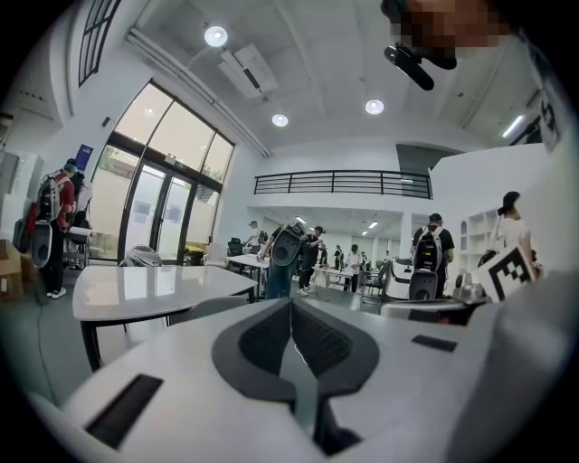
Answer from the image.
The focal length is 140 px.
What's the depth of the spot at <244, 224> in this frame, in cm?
511.5 centimeters
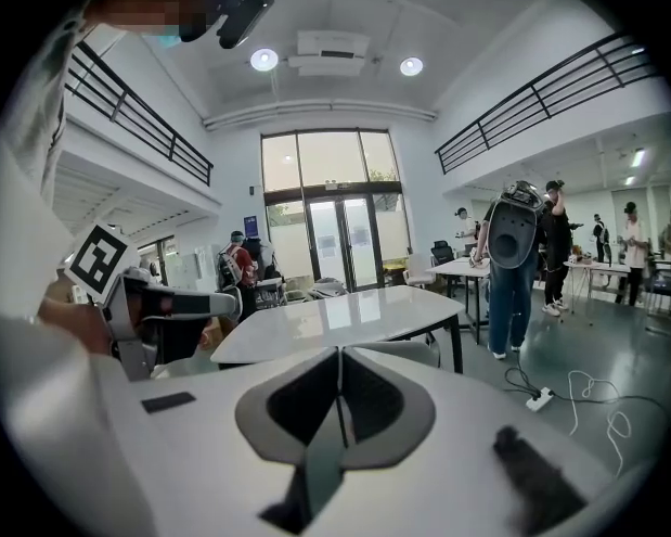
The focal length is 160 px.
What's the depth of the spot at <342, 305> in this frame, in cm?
102.5 centimeters
